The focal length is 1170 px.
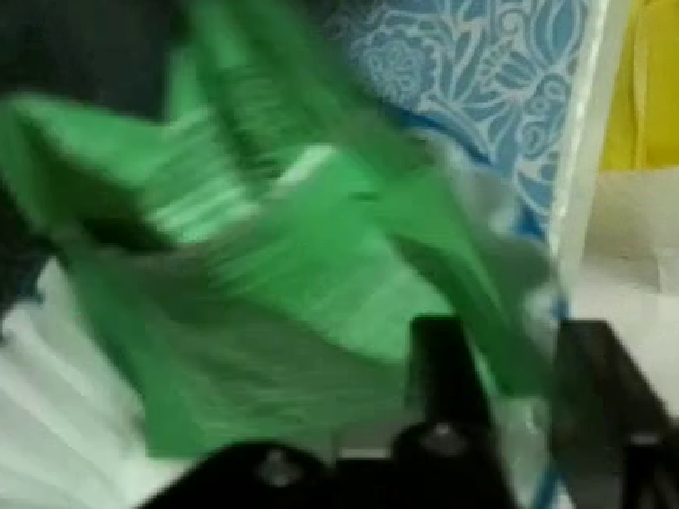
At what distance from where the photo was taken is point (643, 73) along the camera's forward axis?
592mm

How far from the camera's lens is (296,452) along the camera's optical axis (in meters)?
0.119

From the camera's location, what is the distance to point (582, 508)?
0.461 ft

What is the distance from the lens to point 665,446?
0.126 metres

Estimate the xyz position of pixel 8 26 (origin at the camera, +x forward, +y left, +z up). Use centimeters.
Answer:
(24.6, 7.1, 4.9)

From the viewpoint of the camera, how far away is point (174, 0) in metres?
0.286

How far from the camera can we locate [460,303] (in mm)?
181

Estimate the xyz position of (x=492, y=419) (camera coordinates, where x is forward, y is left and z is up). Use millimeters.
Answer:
(134, -17, -19)

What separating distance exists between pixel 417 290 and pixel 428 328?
25 mm

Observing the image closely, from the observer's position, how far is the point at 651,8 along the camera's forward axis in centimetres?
59.4

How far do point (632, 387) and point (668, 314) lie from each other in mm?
462

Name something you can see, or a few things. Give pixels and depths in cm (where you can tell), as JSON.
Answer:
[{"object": "crumpled green packet", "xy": [294, 296]}, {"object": "blue-and-white patterned liner", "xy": [487, 26], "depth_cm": 26.5}]

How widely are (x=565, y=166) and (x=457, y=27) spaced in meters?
0.043

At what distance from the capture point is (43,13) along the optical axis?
0.251 metres
